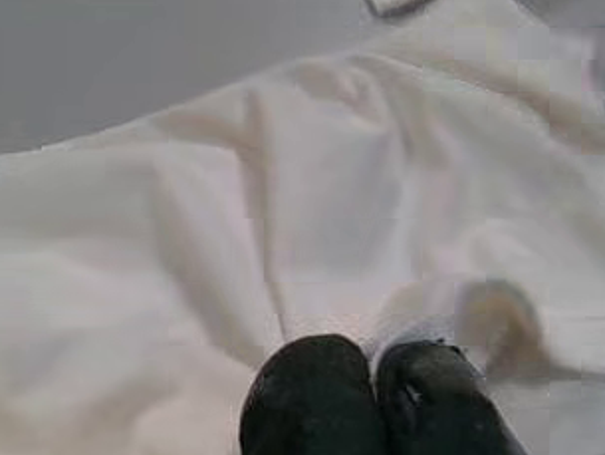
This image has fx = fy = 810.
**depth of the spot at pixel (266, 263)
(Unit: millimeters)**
approx. 218 mm

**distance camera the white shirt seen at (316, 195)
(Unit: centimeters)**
approx. 23.1 cm

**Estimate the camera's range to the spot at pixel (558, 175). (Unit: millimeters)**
approx. 237 mm

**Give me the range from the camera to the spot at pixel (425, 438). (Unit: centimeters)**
approx. 7.0 cm

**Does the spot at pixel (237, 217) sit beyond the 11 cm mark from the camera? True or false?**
true

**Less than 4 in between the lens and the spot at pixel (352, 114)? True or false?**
false

